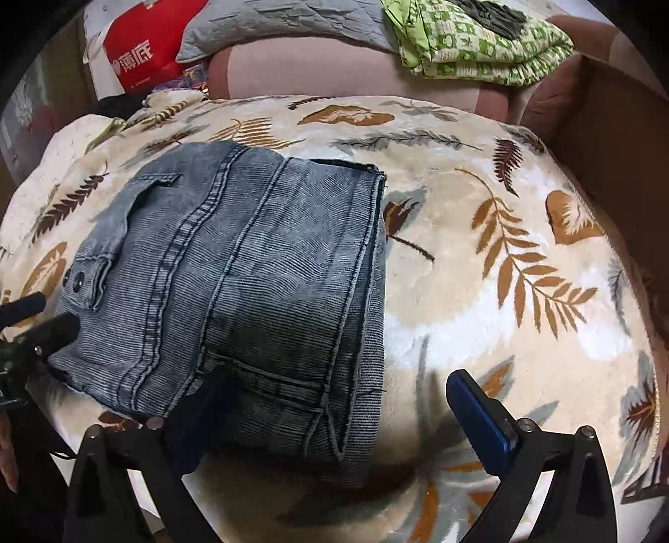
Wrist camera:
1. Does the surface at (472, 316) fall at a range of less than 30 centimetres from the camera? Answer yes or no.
yes
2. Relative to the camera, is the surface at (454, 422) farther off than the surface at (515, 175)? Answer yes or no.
no
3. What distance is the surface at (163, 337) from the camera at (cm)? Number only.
9.9
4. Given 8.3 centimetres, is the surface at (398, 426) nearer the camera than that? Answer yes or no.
no
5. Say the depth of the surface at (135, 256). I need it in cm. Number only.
10.6
